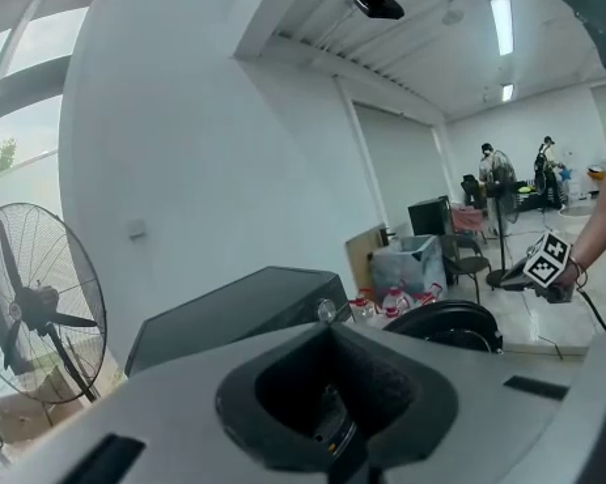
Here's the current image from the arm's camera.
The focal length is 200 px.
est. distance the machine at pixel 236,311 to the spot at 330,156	1.52 meters
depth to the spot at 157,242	0.95 meters
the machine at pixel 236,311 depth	0.55 meters
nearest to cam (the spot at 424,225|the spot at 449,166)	the spot at 424,225
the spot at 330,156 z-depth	1.65 meters
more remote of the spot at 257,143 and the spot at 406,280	the spot at 406,280
